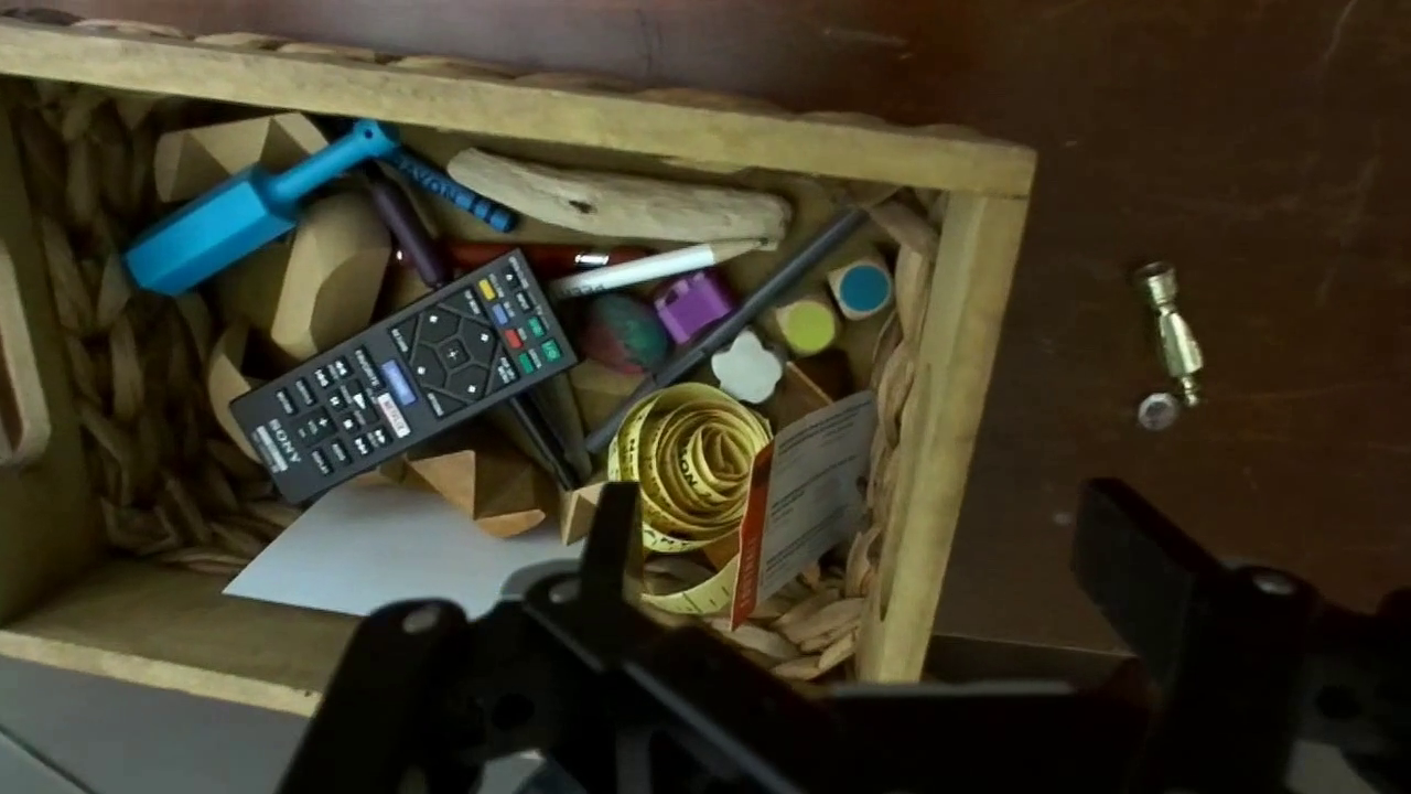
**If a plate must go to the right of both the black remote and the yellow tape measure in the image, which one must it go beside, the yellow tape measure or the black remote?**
the yellow tape measure

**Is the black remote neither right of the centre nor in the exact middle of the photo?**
yes

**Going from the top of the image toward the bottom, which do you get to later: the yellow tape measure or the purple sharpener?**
the yellow tape measure

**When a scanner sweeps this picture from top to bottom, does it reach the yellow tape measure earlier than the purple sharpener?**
no

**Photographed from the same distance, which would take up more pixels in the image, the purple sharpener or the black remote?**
the black remote

